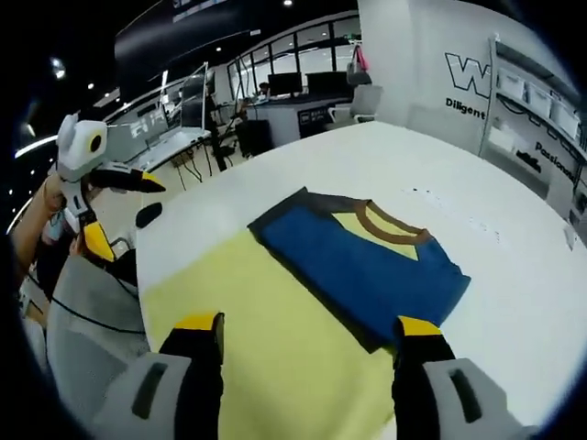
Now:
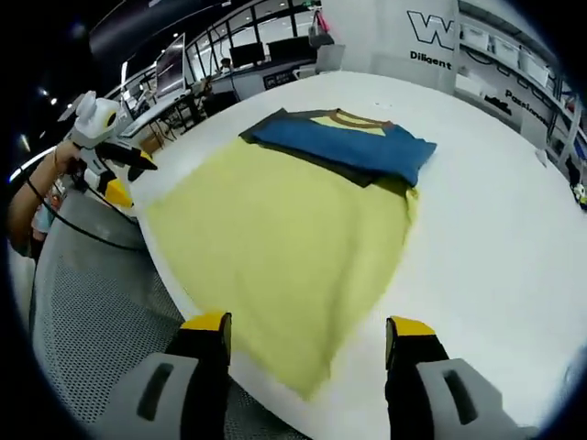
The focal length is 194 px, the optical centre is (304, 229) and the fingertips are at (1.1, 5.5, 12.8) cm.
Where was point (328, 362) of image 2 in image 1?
out of view
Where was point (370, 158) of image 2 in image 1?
[390, 305]
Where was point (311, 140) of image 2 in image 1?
[326, 261]
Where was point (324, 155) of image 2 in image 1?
[335, 294]
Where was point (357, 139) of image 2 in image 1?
[382, 267]
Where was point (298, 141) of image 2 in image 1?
[311, 260]
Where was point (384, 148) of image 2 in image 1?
[411, 286]
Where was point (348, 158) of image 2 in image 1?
[363, 303]
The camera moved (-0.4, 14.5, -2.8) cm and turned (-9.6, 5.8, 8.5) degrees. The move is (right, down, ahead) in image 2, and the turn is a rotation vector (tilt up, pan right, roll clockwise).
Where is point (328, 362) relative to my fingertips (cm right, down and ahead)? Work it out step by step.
Match in image 1: out of view, so can't triangulate
Depth by eye ≈ 12.0 cm
Right of the camera ≈ 1.8 cm
Down from the camera ≈ 10.0 cm
From the fingertips = (right, down, depth) − fingertips = (1.8, 10.0, 12.0) − (1.1, 5.5, 12.8) = (0.7, 4.5, -0.8) cm
Between the fingers? no
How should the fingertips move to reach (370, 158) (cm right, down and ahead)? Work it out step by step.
Match in image 1: (390, 305)
Lens distortion: too large to triangulate
Depth by eye ≈ 24.5 cm
Right of the camera ≈ 9.1 cm
Down from the camera ≈ -10.0 cm
From the fingertips = (right, down, depth) − fingertips = (9.1, -10.0, 24.5) − (1.1, 5.5, 12.8) = (8.0, -15.5, 11.7) cm
Between the fingers? no
